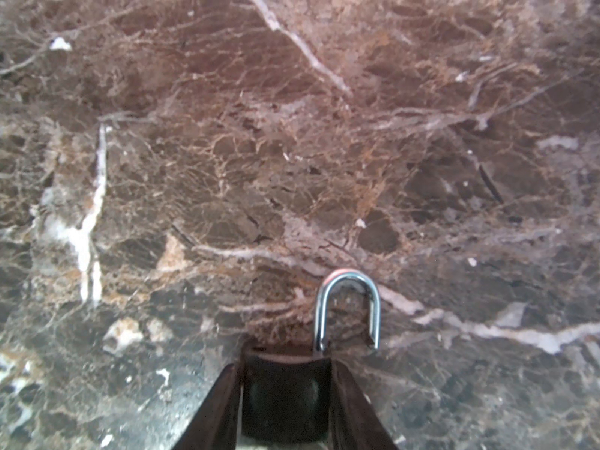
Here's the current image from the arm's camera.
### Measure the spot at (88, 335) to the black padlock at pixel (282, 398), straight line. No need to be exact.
roughly 8 cm

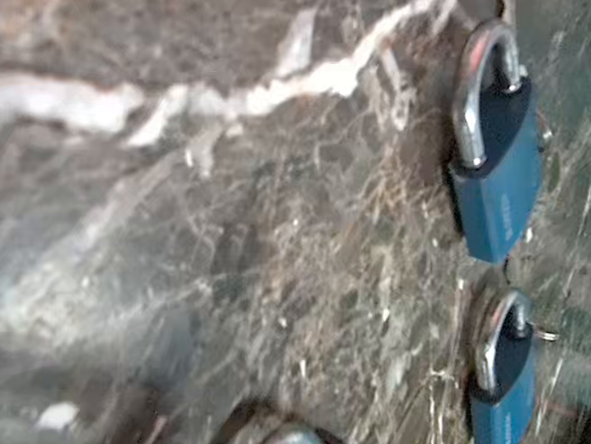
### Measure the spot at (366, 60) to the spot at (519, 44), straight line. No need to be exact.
roughly 9 cm

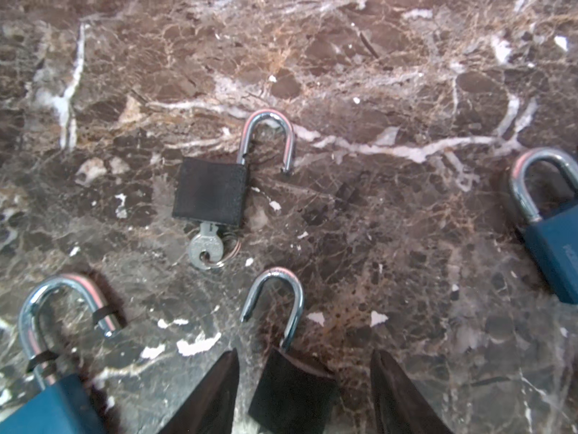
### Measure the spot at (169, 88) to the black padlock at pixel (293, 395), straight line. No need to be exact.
roughly 15 cm

